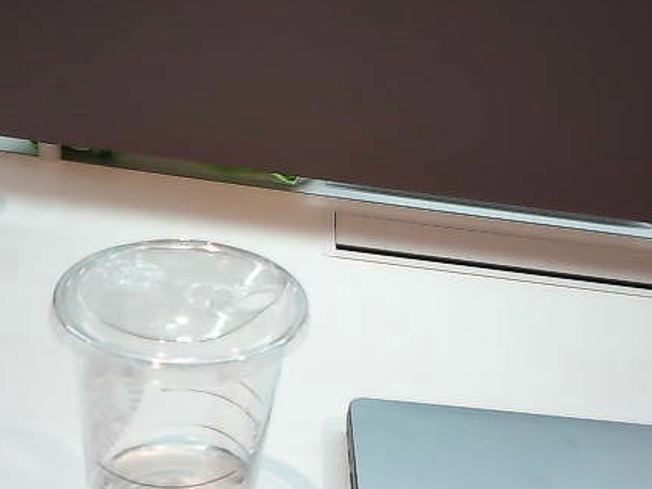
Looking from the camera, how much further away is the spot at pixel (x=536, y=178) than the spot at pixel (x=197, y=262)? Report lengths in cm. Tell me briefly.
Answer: My estimate is 47.9 centimeters.
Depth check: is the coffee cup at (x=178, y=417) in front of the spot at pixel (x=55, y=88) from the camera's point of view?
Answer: yes
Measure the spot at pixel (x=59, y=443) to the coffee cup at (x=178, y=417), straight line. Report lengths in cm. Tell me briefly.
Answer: The distance is about 16.8 centimeters.
